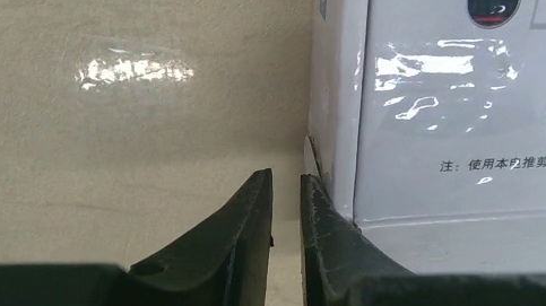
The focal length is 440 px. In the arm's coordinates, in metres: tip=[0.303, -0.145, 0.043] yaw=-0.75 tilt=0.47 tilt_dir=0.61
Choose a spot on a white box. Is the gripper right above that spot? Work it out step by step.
White box: pixel (487, 128)
Spot straight below the gripper: (280, 138)
Error right in the image ≈ 0.052 m
Error up in the image ≈ 0.029 m
Image right, in the arm's axes = (cos(yaw), sin(yaw)) = (cos(-0.75), sin(-0.75)) = (0.732, -0.682)
Image up, in the arm's axes = (-sin(yaw), cos(yaw)) = (0.682, 0.732)
Move = error right · image right + error up · image up = 0.052 · (0.732, -0.682) + 0.029 · (0.682, 0.732) = (0.058, -0.014) m
Goal = tip + move = (0.303, -0.145) + (0.058, -0.014) = (0.361, -0.159) m
Distance to move = √(0.058² + (-0.014)²) = 0.060 m
Lined up (within 0.02 m)? 0.060 ≥ 0.02, so no
